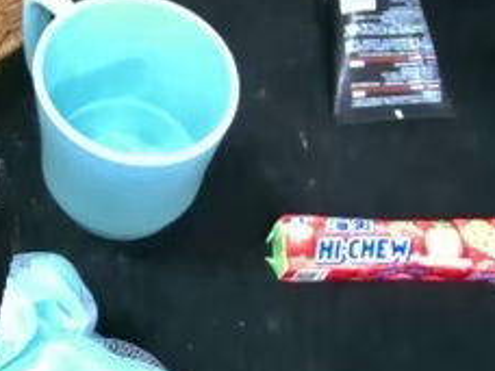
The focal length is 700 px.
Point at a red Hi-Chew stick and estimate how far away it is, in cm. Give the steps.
Position in the image: (324, 248)
Edges: (392, 222), (392, 278)
Size in pixels = 278 - 222 = 56 px
Actual size ≈ 2.8 cm
Distance = focal length × actual size / size in pixels = 700 × 2.8 / 56 = 35.0 cm
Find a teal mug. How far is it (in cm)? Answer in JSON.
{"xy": [131, 64], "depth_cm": 31.4}
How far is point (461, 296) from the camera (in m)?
0.36
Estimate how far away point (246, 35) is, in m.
0.41
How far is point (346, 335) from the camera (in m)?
0.34
